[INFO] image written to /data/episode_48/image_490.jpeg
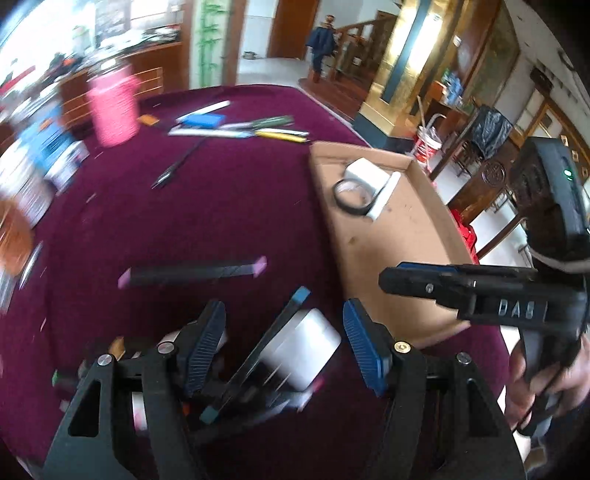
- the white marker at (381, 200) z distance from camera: 11.9 in
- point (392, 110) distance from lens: 63.3 in
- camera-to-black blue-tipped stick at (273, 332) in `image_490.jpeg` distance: 7.3 in
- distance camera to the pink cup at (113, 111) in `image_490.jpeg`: 9.7 in
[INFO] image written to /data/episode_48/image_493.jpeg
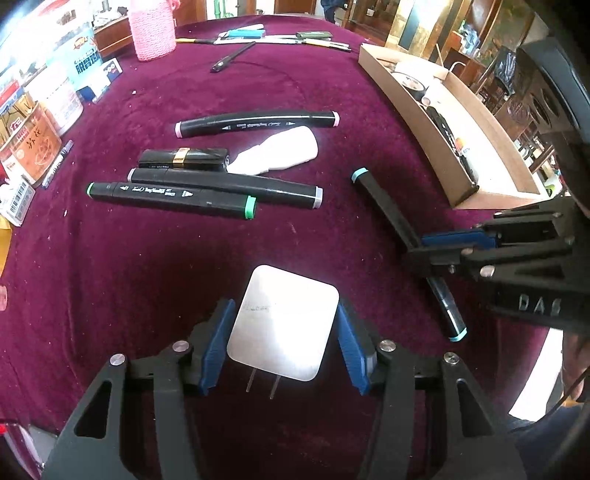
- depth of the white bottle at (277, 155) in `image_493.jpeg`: 5.8 in
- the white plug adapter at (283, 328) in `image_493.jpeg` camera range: 3.9 in
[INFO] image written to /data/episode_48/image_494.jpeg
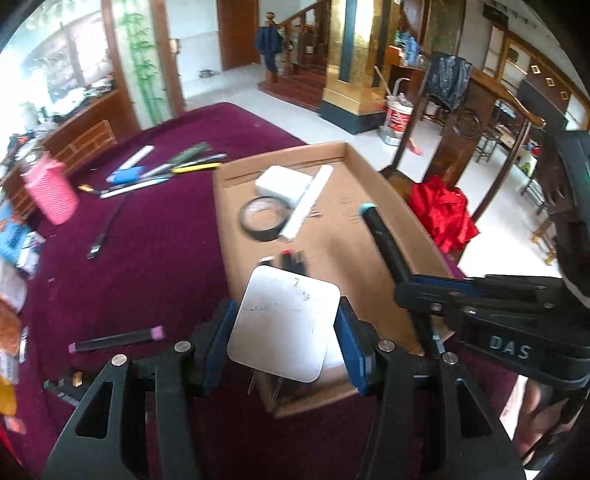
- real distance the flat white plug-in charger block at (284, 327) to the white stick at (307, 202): 7.9 in
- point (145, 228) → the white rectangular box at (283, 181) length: 8.2 in
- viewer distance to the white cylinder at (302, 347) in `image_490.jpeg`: 6.5 in
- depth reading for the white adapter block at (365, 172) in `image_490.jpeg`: 12.3 in
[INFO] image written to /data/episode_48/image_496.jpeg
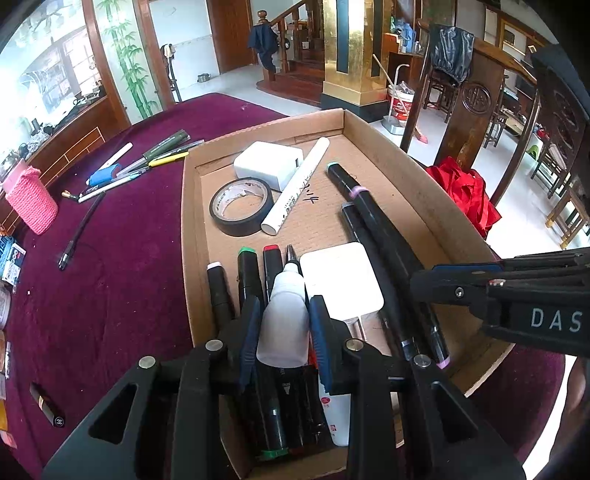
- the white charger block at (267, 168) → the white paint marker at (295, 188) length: 1.3 in
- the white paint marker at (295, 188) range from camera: 7.8 in
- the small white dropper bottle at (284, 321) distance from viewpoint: 4.2 in
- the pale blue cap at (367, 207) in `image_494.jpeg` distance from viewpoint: 6.8 in
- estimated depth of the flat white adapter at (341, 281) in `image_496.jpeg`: 5.3 in
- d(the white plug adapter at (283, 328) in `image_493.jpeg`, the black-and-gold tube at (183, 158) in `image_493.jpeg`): 5.1 in
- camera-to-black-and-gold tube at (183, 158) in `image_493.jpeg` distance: 5.6 in
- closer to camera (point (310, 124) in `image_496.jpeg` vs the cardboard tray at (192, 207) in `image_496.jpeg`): The cardboard tray at (192, 207) in `image_496.jpeg`
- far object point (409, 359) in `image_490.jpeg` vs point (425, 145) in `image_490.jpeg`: Point (425, 145) in `image_490.jpeg`
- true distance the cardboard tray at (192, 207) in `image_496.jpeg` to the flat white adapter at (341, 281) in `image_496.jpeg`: 5.7 in
